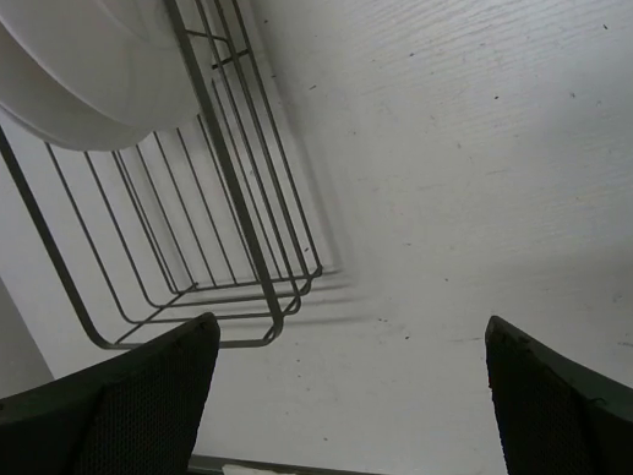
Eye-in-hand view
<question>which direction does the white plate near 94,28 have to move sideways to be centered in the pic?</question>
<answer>right</answer>
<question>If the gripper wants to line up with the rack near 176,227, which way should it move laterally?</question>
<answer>left</answer>
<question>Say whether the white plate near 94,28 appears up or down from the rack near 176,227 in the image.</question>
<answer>up</answer>
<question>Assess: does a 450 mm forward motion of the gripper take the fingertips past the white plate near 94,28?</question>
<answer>yes</answer>
